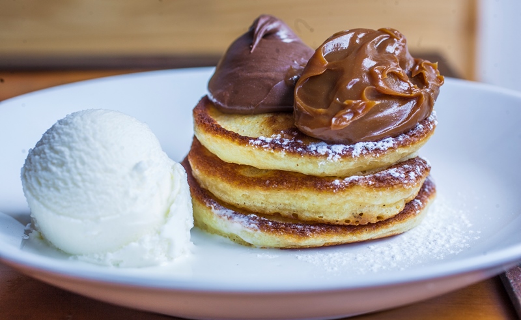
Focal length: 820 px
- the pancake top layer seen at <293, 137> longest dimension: 8 cm
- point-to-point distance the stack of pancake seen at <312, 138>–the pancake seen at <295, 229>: 3 cm
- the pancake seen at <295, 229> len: 8 cm
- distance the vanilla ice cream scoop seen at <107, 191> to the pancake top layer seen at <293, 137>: 6 cm
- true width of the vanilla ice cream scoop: 6 cm
